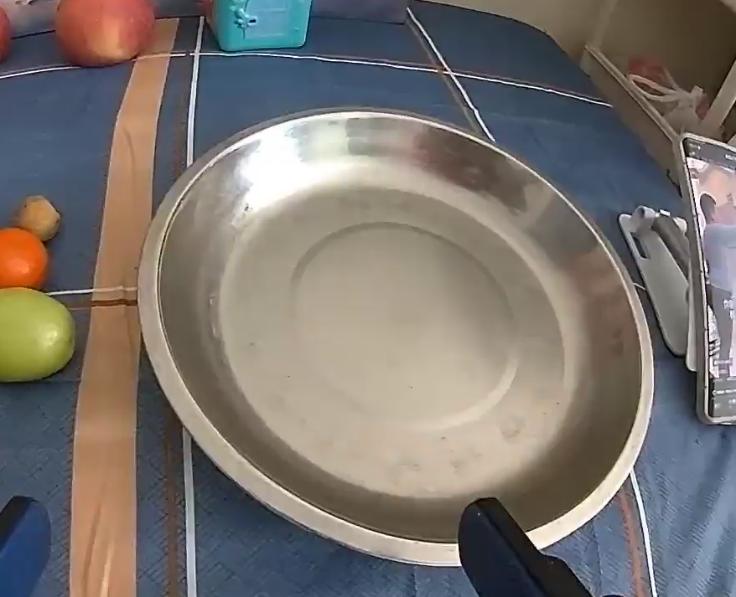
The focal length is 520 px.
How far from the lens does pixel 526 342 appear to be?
0.246m

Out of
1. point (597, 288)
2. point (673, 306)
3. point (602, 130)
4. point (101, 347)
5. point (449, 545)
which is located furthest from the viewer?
point (602, 130)

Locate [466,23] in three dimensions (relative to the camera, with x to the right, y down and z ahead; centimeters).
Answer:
(11.7, -28.8, 48.3)

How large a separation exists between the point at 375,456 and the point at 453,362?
0.061m

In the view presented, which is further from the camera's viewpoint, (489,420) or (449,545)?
(489,420)

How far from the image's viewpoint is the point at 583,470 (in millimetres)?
191

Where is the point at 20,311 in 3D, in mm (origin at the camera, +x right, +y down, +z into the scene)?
(-132, 2, 164)

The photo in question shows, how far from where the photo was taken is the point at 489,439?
8.29 inches

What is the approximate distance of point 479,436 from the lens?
8.28 inches

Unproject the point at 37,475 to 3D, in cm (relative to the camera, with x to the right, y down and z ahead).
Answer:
(-12.4, 6.6, 15.7)

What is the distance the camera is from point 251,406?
193mm

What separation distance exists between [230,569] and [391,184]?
0.696 feet

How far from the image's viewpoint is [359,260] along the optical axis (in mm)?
252

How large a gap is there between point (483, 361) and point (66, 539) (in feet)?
0.629

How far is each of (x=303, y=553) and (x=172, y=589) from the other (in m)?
0.049

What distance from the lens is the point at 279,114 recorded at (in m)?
0.304

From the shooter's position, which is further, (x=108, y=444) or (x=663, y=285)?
(x=663, y=285)

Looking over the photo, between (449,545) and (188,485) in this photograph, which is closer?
(449,545)

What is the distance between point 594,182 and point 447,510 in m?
0.272

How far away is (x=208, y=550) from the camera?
0.159 m

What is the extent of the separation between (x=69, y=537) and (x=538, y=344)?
0.736 ft

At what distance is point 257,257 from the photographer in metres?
0.238

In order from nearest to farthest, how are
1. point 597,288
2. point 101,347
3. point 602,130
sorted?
point 101,347 < point 597,288 < point 602,130
